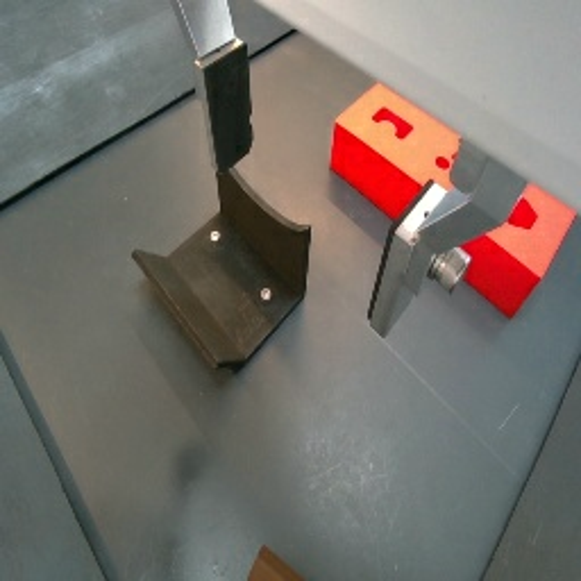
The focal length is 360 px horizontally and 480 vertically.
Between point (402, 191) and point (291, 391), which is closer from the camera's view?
point (291, 391)

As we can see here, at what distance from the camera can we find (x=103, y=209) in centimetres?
38.9

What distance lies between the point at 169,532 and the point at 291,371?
0.131 meters

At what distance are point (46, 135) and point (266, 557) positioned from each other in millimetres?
408

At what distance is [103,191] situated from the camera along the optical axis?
0.401 metres

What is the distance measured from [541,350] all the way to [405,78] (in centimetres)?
33.8

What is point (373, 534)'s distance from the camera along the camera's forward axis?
253 millimetres

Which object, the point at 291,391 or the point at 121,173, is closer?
the point at 291,391

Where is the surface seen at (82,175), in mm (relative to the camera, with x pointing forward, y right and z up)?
(412, -236, 101)

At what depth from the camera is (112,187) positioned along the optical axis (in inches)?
15.96

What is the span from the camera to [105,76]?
0.430m

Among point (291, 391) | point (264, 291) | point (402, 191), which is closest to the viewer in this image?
point (291, 391)

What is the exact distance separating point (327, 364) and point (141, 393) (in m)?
0.160

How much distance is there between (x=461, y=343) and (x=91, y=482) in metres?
0.323

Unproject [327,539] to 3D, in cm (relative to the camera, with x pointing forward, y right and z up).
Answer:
(25.2, 3.1, -13.3)

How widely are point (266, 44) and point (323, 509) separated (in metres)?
0.499

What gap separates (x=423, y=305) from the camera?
343 millimetres

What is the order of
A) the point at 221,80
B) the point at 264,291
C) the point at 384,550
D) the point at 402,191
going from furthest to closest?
the point at 402,191
the point at 264,291
the point at 384,550
the point at 221,80

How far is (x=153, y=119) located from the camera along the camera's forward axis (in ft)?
1.518

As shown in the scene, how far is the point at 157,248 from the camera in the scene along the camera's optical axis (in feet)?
1.203

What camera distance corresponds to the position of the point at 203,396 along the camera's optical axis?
29.8 centimetres

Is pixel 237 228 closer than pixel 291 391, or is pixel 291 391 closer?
pixel 291 391

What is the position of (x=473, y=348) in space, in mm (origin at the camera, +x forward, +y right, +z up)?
(322, 173, -40)
